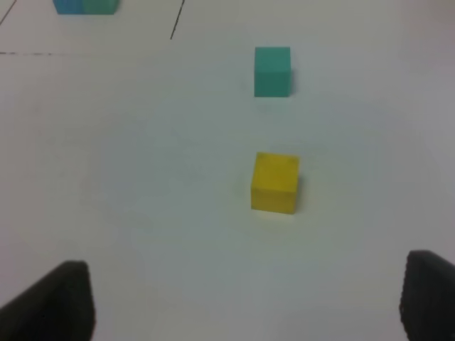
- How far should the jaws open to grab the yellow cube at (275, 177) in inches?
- Approx. 1.5in
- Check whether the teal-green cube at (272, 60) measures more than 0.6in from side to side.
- Yes
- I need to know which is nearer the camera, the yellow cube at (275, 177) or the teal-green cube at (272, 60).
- The yellow cube
